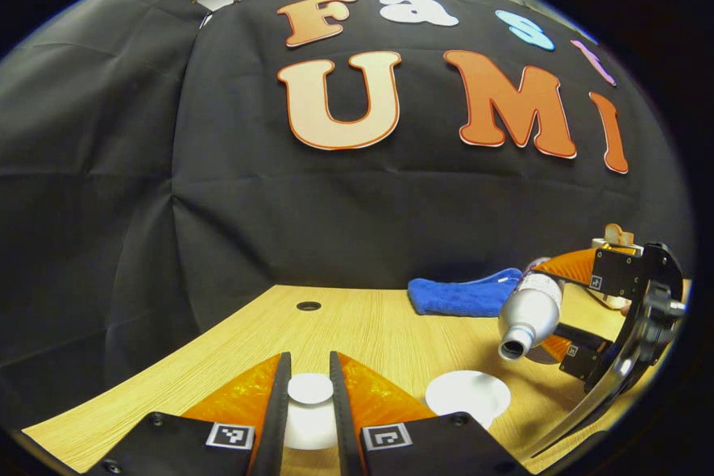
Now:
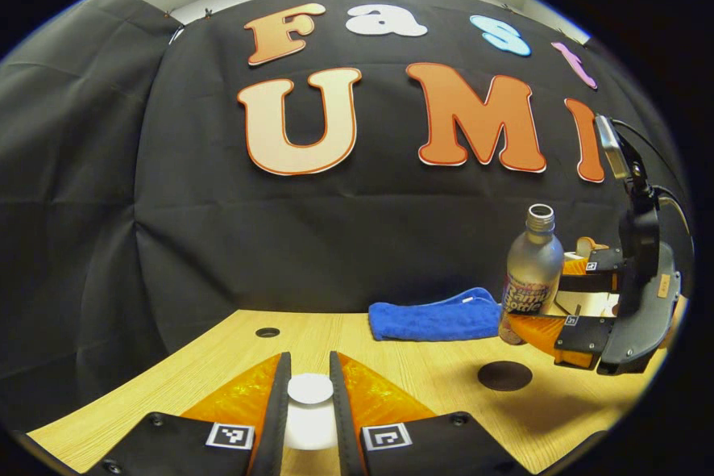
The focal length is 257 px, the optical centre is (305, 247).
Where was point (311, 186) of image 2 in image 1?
[354, 161]
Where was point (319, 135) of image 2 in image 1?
[362, 113]
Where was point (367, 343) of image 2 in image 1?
[410, 317]
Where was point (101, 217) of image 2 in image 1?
[139, 190]
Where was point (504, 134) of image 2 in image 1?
[537, 120]
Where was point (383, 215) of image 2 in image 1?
[426, 191]
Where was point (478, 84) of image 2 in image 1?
[511, 72]
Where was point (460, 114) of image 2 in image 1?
[496, 99]
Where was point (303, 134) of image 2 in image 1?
[346, 111]
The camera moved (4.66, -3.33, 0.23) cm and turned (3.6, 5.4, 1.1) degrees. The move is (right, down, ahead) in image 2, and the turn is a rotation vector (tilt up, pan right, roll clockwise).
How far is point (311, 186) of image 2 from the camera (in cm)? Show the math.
Match in image 1: (354, 161)
Lens distortion: too large to triangulate
Depth by eye ~ 59.9 cm
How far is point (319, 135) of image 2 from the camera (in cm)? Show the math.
Match in image 1: (362, 113)
Lens distortion: too large to triangulate
Depth by eye ~ 57.3 cm
